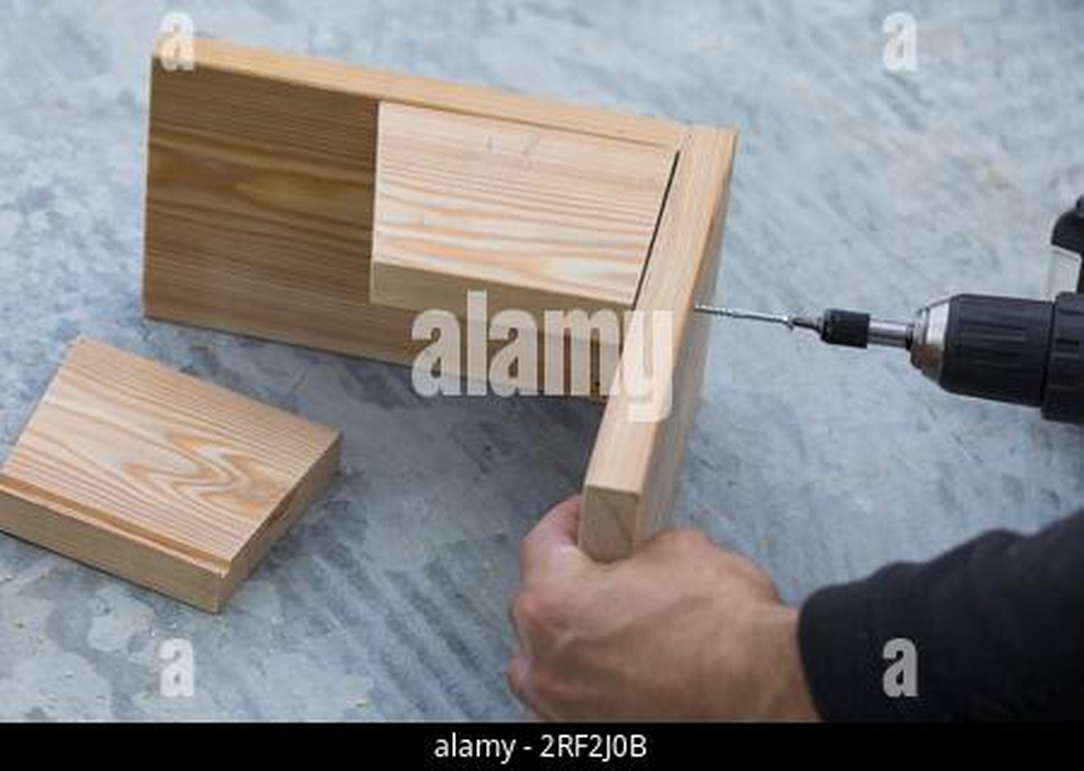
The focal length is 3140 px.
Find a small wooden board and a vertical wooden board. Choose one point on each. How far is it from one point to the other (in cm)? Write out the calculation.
Small wooden board: pixel (509, 215), depth ≈ 134.6 cm
Vertical wooden board: pixel (295, 193), depth ≈ 142.9 cm
Difference across the image ≈ 9.9 cm
Depth difference = 142.9 - 134.6 = 8.3 cm
Straight-line distance = sqrt(difference across the image^2 + depth difference^2) = sqrt(9.9^2 + 8.3^2) = 12.9 cm
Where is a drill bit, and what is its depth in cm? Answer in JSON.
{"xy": [767, 316], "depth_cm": 136.2}
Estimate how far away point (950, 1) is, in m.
1.777
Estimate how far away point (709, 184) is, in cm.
137.1
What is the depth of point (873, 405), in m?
1.488
